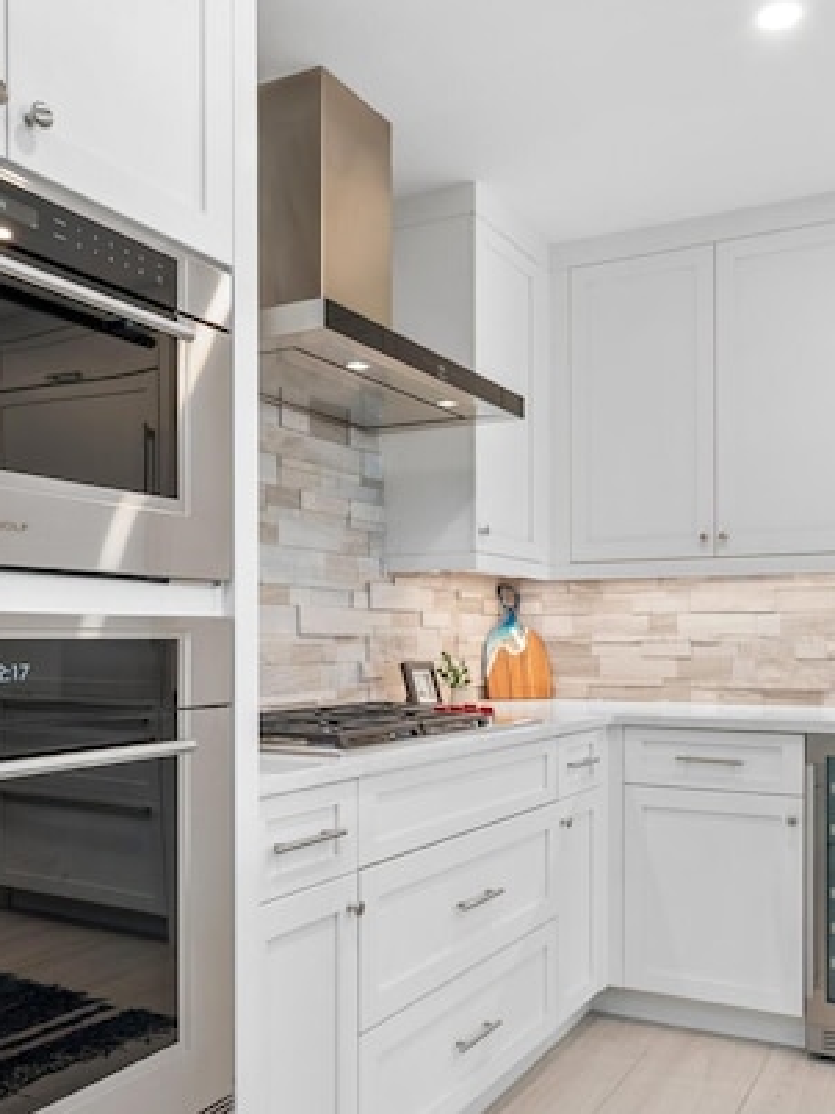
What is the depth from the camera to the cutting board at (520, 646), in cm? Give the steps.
Edge pixels: (511, 582), (518, 702)
Physical size across the view ≈ 40.8 cm
Apparent size = √((518 − 511)² + (702 − 582)²) = 120 px
Focal length ≈ 1060 px
Depth = focal length × physical size ÷ apparent size = 1060 × 40.8 ÷ 120 = 360.4 cm
